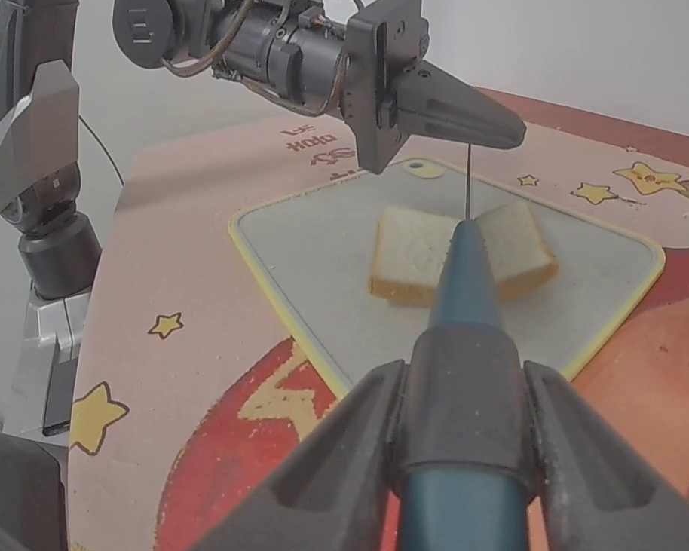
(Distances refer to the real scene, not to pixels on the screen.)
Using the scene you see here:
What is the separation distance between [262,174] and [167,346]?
0.763ft

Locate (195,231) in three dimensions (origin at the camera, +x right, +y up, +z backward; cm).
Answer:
(-11.9, 3.0, -31.8)

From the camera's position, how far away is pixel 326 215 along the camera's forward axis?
0.993 feet

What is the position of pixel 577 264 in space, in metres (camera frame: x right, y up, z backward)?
(0.133, 0.001, -0.203)

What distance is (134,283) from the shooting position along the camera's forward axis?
0.270 m

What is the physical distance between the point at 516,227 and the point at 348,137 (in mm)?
319

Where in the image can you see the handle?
[466,298]

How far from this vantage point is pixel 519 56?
0.530 m

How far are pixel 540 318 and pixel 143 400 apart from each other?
0.193m

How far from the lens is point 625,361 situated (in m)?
0.148

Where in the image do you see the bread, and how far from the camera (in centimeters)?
(408,251), 21.8 centimeters

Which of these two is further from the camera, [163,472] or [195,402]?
[195,402]

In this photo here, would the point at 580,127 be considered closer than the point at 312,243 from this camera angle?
No

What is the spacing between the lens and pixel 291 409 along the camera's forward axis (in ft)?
0.566

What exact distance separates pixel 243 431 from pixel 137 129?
0.589 m

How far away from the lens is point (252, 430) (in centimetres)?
16.8

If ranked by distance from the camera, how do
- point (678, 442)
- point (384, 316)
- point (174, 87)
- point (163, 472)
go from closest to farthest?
point (678, 442) → point (163, 472) → point (384, 316) → point (174, 87)

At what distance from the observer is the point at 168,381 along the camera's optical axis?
196mm

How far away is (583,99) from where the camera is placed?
45.2 cm
